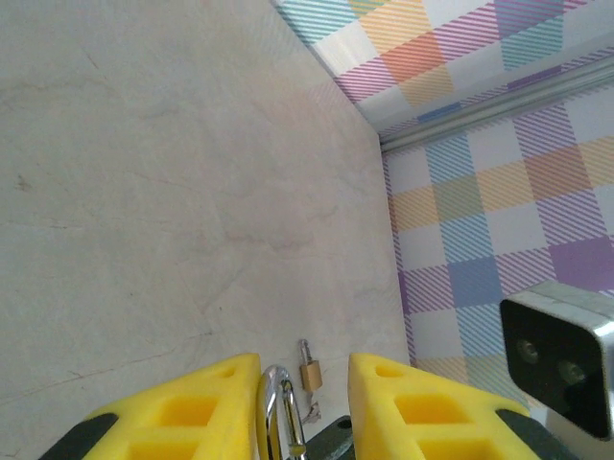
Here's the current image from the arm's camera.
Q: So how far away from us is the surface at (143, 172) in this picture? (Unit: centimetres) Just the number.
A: 25.8
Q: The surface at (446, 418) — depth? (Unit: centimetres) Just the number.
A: 7.0
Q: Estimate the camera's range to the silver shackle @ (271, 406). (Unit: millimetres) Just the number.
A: 85
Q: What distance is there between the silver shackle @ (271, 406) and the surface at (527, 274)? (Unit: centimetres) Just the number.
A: 71.9
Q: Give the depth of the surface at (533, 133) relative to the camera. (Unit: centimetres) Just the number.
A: 72.4
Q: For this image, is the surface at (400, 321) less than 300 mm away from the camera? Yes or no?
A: No.
